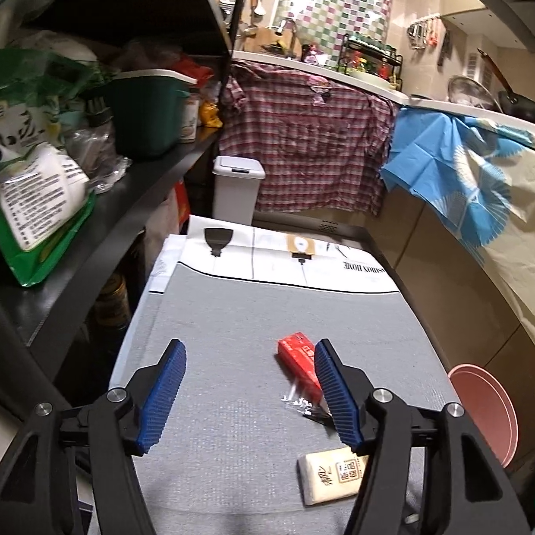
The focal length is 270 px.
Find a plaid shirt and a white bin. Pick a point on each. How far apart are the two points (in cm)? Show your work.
Plaid shirt: at (319, 136), depth ~ 103.0 cm
White bin: at (237, 175), depth ~ 91.1 cm
Gap across the image ~ 43.0 cm
Depth gap = 103.0 - 91.1 = 11.9 cm
Distance = sqrt(gap across the image**2 + depth gap**2) = sqrt(43.0**2 + 11.9**2) = 44.6 cm
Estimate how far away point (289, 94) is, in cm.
92.1
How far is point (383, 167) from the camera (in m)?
0.881
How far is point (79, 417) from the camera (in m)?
0.063
